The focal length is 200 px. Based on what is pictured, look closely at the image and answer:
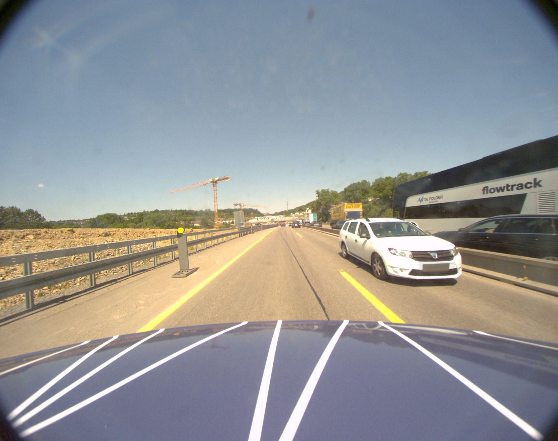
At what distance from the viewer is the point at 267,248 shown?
12242 mm

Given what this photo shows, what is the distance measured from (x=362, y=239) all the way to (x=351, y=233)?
0.60m

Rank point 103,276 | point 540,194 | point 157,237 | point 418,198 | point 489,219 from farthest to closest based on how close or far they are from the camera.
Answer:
point 157,237
point 418,198
point 489,219
point 540,194
point 103,276

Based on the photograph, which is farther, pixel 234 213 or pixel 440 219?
pixel 234 213

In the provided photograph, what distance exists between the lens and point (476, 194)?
858 cm

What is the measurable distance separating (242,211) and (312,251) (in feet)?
55.7

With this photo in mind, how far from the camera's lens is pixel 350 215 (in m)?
27.3

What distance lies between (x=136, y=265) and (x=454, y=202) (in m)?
13.9

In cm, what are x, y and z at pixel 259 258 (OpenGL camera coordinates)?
(-91, -161, -887)

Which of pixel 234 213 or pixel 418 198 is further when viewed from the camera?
pixel 234 213

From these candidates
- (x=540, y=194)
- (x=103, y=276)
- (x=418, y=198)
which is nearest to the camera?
(x=103, y=276)

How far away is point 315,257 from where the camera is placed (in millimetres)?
8689

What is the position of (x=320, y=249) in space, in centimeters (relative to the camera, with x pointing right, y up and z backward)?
(224, -149, -1077)

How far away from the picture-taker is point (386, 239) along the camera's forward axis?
623 cm

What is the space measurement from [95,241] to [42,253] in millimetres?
3319

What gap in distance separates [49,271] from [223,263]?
26.5 ft

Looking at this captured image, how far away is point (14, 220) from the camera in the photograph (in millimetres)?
59422

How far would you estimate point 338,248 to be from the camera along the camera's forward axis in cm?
794

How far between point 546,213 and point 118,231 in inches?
937

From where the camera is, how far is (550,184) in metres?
6.17

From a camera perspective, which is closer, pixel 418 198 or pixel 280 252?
pixel 280 252

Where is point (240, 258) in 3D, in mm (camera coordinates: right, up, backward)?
(-1852, -1659, -9226)

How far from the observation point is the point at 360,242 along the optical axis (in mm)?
6160
